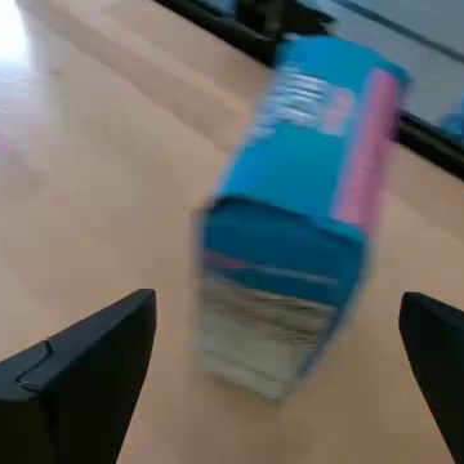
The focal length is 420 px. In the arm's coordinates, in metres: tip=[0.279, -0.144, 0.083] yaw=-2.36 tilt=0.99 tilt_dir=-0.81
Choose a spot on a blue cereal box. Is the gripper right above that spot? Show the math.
Blue cereal box: at (290, 217)
Going straight down, the gripper lands at: (277, 308)
Error right in the picture ~ 0.000 m
Error up in the picture ~ 0.004 m
Picture right, in the arm's axes = (cos(yaw), sin(yaw)) = (cos(-2.36), sin(-2.36)) = (-0.710, -0.704)
Picture up, in the arm's axes = (-sin(yaw), cos(yaw)) = (0.704, -0.710)
Move = error right * picture right + error up * picture up = 0.000 * (-0.710, -0.704) + 0.004 * (0.704, -0.710) = (0.003, -0.003) m
Target = tip + move = (0.279, -0.144) + (0.003, -0.003) = (0.282, -0.147) m
Distance to move = sqrt(0.003**2 + (-0.003)**2) = 0.004 m
Lined up (within 0.02 m)? 0.004 < 0.02, so yes
